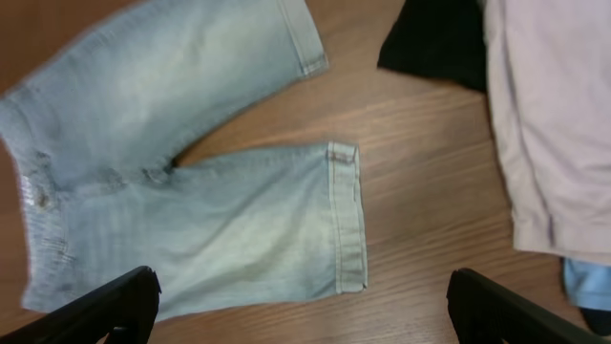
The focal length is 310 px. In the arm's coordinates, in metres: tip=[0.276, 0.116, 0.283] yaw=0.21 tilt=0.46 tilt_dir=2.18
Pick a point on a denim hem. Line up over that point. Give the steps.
Denim hem: at (345, 184)
Going straight down, the gripper lands at: (349, 198)
Error right in the image ~ -0.006 m
Error up in the image ~ 0.017 m
Image right, in the arm's axes = (cos(yaw), sin(yaw)) = (cos(0.21), sin(0.21)) = (0.978, 0.208)
Image up, in the arm's axes = (-sin(yaw), cos(yaw)) = (-0.208, 0.978)
Move = error right * image right + error up * image up = -0.006 * (0.978, 0.208) + 0.017 * (-0.208, 0.978) = (-0.009, 0.015) m
Goal = tip + move = (0.276, 0.116) + (-0.009, 0.015) = (0.267, 0.131) m
Length of the move = sqrt((-0.009)**2 + 0.015**2) = 0.017 m
Lined up to begin with (within 0.02 m)? 0.017 < 0.02, so yes
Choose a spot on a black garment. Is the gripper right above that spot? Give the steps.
Black garment: at (433, 48)
Going straight down, the gripper lands at: (349, 198)
Error right in the image ~ 0.098 m
Error up in the image ~ 0.176 m
Image right, in the arm's axes = (cos(yaw), sin(yaw)) = (cos(0.21), sin(0.21)) = (0.978, 0.208)
Image up, in the arm's axes = (-sin(yaw), cos(yaw)) = (-0.208, 0.978)
Move = error right * image right + error up * image up = 0.098 * (0.978, 0.208) + 0.176 * (-0.208, 0.978) = (0.059, 0.193) m
Goal = tip + move = (0.276, 0.116) + (0.059, 0.193) = (0.335, 0.309) m
Length of the move = sqrt(0.059**2 + 0.193**2) = 0.202 m
Lined up (within 0.02 m)? 0.202 >= 0.02, so no
